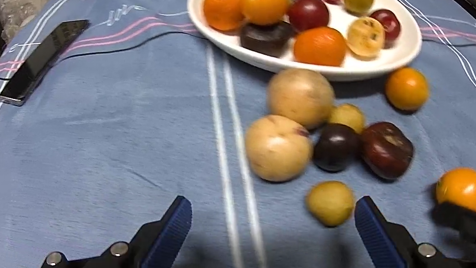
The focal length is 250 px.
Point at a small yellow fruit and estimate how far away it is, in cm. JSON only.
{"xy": [330, 202], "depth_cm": 13.1}
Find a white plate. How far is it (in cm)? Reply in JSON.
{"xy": [407, 52], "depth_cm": 21.1}
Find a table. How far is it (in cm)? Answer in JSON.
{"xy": [88, 158], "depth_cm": 15.1}
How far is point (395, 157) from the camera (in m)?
0.143
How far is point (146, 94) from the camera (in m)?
0.190
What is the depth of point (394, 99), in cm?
19.1
